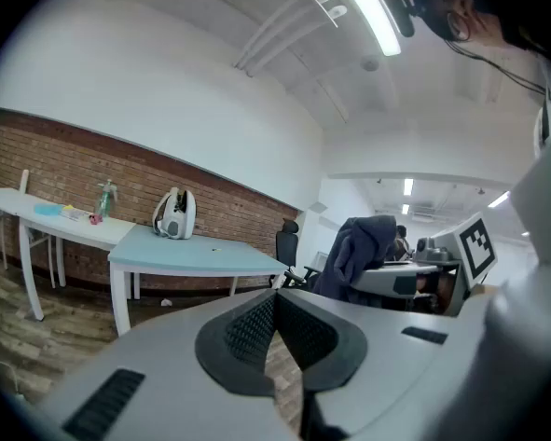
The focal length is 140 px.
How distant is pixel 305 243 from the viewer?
2468mm

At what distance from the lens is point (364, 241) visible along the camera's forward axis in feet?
0.42

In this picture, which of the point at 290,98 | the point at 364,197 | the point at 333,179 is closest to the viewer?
the point at 290,98

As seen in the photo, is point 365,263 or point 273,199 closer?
point 365,263

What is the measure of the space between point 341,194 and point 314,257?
1.60m

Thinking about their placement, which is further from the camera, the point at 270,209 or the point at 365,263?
the point at 270,209

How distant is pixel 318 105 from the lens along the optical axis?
6.303 ft

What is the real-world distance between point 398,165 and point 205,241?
8.122 feet

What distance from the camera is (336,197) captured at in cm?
295.2

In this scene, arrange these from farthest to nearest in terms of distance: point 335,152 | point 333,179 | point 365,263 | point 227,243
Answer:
point 333,179, point 335,152, point 227,243, point 365,263

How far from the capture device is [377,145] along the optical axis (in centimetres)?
168.8

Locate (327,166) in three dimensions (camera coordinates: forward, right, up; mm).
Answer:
(2290, 907, 942)

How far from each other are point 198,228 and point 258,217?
79.9cm

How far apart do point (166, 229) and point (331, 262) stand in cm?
115.5

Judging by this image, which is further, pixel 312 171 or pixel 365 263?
pixel 312 171

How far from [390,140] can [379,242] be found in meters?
2.41

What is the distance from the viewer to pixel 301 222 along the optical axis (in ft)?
7.83

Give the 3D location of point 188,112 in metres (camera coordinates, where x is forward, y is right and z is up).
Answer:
(1.011, -0.812, 1.021)

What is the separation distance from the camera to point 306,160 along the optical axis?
2182mm

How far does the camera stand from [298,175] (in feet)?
6.91

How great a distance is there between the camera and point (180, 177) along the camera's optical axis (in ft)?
3.93

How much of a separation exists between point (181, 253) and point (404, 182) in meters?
4.58

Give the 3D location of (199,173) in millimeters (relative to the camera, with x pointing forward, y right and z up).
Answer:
(1319, -778, 483)
